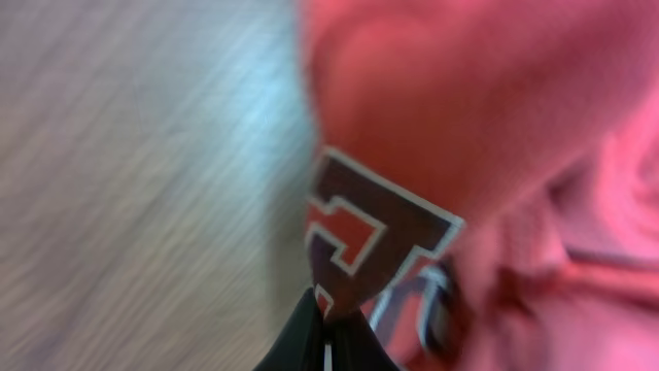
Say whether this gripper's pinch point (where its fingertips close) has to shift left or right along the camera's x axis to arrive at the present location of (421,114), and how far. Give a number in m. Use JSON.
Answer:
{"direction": "right", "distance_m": 0.036}

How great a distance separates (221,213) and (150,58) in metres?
0.064

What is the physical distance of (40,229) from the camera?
0.459ft

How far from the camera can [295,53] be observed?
12.1cm

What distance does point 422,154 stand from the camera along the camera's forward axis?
0.419 feet

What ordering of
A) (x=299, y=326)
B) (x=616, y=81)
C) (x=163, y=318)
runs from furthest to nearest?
(x=163, y=318) > (x=616, y=81) > (x=299, y=326)

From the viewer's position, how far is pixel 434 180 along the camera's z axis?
5.06 inches

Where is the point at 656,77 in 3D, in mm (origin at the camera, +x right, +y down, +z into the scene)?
(117, -38, 117)

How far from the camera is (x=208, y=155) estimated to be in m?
0.130

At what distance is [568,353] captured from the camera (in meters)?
0.134

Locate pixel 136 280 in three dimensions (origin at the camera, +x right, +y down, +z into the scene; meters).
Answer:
(-0.082, 0.042, 0.143)

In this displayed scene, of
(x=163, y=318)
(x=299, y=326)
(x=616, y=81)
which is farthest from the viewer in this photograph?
(x=163, y=318)

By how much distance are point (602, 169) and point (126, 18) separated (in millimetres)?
183

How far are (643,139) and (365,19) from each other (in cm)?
10.9

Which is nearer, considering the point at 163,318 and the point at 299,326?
the point at 299,326

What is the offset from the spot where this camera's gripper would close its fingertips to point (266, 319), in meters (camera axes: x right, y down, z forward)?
(-0.026, 0.024, 0.050)

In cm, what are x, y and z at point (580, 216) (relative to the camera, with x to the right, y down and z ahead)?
(9.6, 1.2, 12.6)

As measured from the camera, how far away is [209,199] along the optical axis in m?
0.134

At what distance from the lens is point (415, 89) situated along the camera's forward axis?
0.124 m

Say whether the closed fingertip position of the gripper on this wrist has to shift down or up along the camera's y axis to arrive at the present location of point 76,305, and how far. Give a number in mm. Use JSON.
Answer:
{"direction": "down", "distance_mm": 19}

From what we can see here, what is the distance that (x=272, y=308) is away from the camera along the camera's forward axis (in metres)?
0.143

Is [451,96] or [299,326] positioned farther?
[451,96]

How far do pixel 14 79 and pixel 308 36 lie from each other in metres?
0.114

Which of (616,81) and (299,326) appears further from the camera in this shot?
(616,81)

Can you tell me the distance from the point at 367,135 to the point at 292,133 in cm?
2.8

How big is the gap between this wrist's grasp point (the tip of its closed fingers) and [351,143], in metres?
0.061
